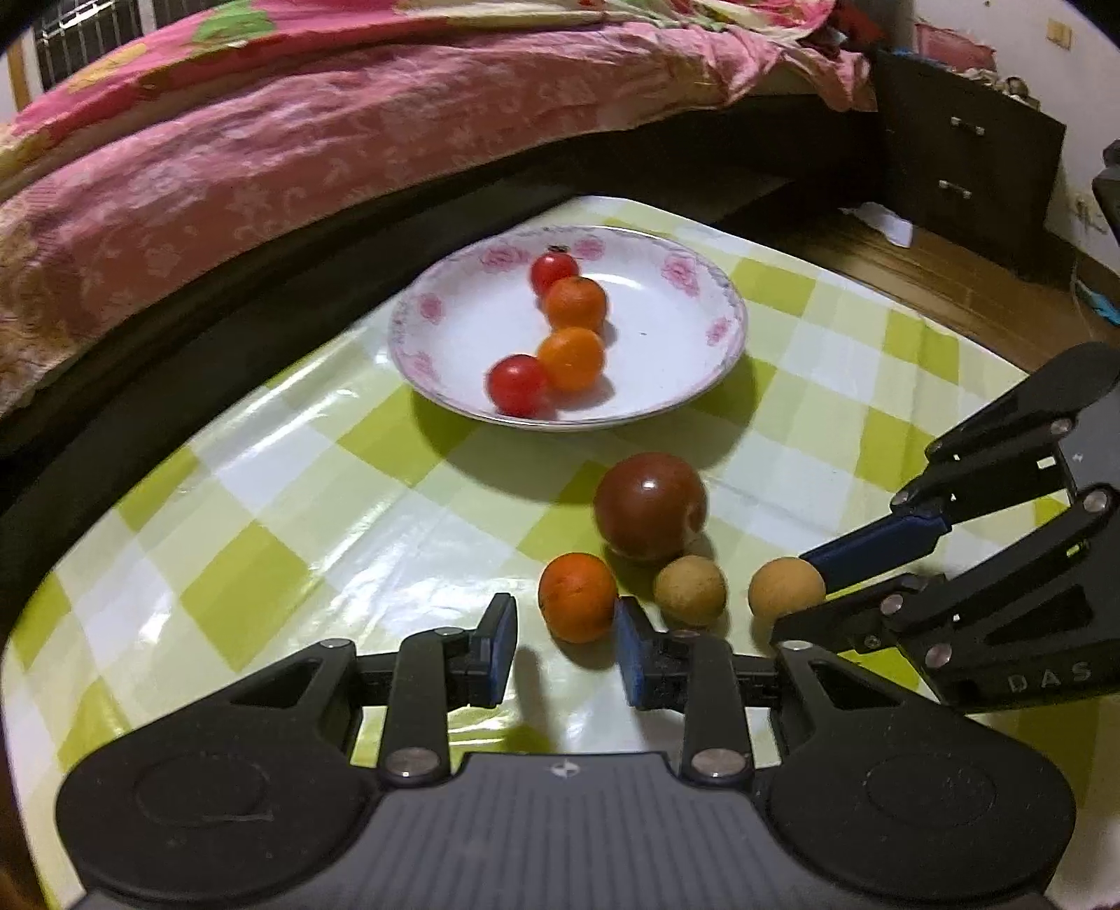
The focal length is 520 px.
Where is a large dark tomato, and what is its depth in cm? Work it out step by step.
Pixel: (652, 505)
Edge pixels: (600, 533), (703, 482)
Size in pixels = √((703 − 600)² + (533 − 482)²) = 115 px
True size ≈ 4.2 cm
Depth = focal length × true size / size in pixels = 520 × 4.2 / 115 = 19.0 cm
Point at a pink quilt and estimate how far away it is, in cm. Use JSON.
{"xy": [280, 140], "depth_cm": 22.1}
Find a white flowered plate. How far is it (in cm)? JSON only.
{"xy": [706, 330], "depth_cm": 26.4}
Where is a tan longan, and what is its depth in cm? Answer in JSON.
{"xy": [690, 589], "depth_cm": 17.0}
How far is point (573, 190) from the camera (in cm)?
39.7
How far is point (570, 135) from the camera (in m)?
0.363
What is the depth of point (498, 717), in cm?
16.2
